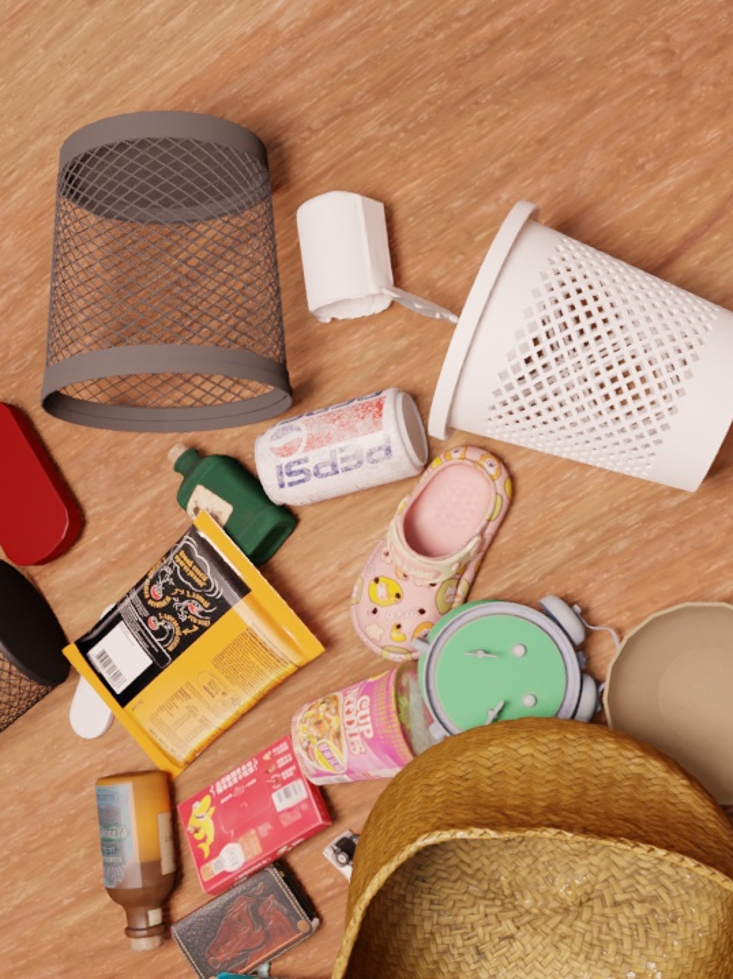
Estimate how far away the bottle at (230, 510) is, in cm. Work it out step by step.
Edges: (169, 451), (281, 545)
True size: about 13.4 cm
Apparent size = sqrt((281 - 169)^2 + (545 - 451)^2) = 146 px
Focal length: about 1250 px
Depth = focal length * true size / apparent size = 1250 * 13.4 / 146 = 114.7 cm
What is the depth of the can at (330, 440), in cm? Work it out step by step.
Edges: (257, 476), (423, 426)
True size: about 15.1 cm
Apparent size = sqrt((423 - 257)^2 + (476 - 426)^2) = 173 px
Depth = focal length * true size / apparent size = 1250 * 15.1 / 173 = 109.1 cm
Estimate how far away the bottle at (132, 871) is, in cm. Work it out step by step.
Edges: (132, 772), (148, 950)
True size: about 16.4 cm
Apparent size = sqrt((148 - 132)^2 + (950 - 772)^2) = 179 px
Depth = focal length * true size / apparent size = 1250 * 16.4 / 179 = 114.5 cm
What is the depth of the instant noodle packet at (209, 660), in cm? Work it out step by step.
Edges: (112, 712), (266, 578)
True size: about 18.6 cm
Apparent size = sqrt((266 - 112)^2 + (712 - 578)^2) = 204 px
Depth = focal length * true size / apparent size = 1250 * 18.6 / 204 = 114.0 cm
